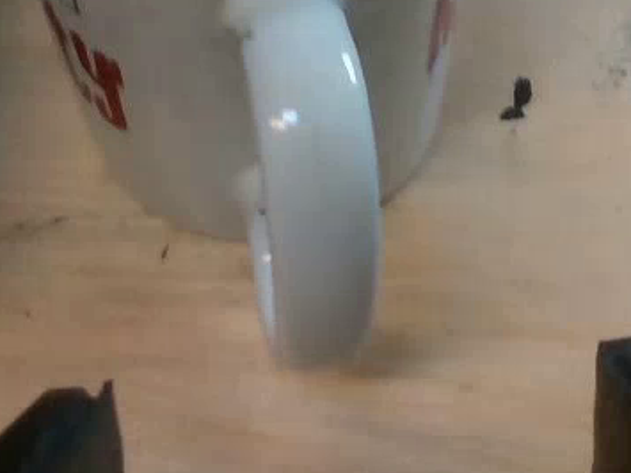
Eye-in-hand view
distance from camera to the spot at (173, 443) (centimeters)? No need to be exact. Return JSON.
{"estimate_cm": 21}

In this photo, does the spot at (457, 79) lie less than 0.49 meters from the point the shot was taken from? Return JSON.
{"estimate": true}

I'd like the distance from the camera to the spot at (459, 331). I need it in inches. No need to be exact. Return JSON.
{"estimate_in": 9}

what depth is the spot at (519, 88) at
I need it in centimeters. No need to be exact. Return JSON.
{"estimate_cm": 25}

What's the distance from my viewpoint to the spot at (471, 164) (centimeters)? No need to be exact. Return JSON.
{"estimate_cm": 24}

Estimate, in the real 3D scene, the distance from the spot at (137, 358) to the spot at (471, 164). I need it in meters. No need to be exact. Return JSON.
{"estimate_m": 0.08}

